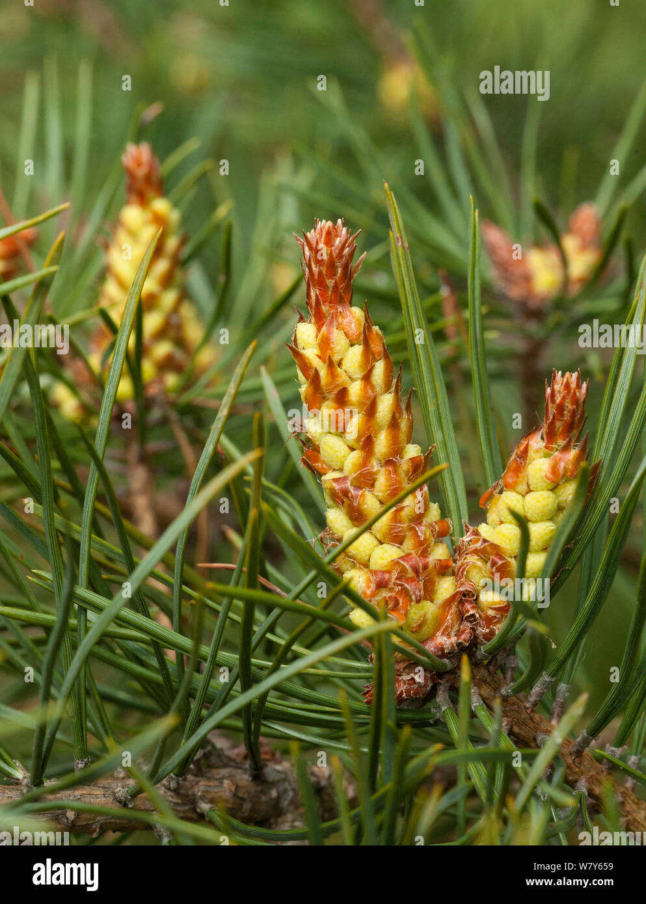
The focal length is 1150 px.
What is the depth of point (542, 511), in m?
0.10
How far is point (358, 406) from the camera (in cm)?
10.3
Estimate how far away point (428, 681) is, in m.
0.11
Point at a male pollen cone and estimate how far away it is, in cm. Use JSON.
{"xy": [371, 458], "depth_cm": 10.4}
